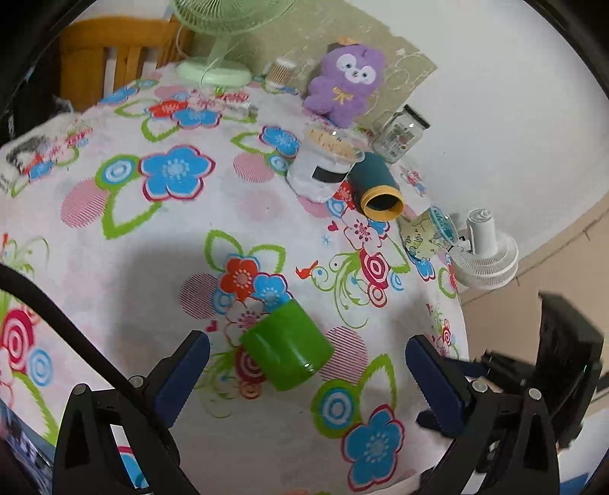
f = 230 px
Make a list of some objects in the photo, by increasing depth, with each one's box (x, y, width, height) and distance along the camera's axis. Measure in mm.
1. teal and yellow cup: [241, 299, 93, 92]; 135 mm
2. white plastic container: [287, 126, 78, 77]; 226 mm
3. teal and yellow cup: [348, 152, 56, 70]; 286 mm
4. teal and yellow cup: [397, 205, 61, 55]; 295 mm
5. purple plush toy: [304, 44, 81, 84]; 362 mm
6. toothpick container: [265, 58, 32, 31]; 390 mm
7. clear glass jar: [372, 105, 58, 59]; 410 mm
8. white fan: [450, 208, 68, 83]; 626 mm

